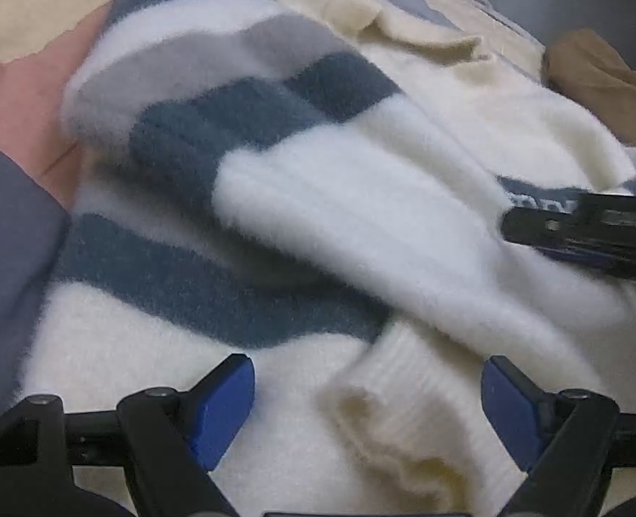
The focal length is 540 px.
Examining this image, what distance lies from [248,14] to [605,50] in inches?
27.41

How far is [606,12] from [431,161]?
6.767ft

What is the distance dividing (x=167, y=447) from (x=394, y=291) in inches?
4.45

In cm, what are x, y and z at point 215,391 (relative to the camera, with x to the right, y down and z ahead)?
(-2.2, 2.8, 11.0)

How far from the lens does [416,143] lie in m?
0.250

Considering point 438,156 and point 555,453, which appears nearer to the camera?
point 555,453

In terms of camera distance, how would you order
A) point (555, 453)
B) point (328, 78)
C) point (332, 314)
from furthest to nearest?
point (328, 78) > point (332, 314) > point (555, 453)

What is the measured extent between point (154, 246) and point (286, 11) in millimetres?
153

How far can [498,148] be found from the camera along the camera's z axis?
389mm

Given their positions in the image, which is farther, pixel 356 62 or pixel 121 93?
pixel 356 62

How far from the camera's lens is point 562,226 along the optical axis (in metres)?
0.193

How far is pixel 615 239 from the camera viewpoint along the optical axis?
0.170 meters

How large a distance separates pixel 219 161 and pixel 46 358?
0.086 metres

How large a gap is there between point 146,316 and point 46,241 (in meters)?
0.061

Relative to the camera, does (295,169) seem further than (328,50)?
No

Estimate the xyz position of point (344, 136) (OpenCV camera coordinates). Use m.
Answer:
(0.011, -0.054, 0.233)

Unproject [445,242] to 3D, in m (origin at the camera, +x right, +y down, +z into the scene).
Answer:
(0.051, -0.006, 0.212)

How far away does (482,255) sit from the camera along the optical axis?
0.217m

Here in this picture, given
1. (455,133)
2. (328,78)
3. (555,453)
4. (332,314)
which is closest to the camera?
(555,453)

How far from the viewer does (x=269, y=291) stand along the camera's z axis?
17.6 centimetres

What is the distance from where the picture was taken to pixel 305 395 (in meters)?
0.152

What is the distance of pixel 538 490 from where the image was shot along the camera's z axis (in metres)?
0.063

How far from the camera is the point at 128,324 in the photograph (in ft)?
0.496
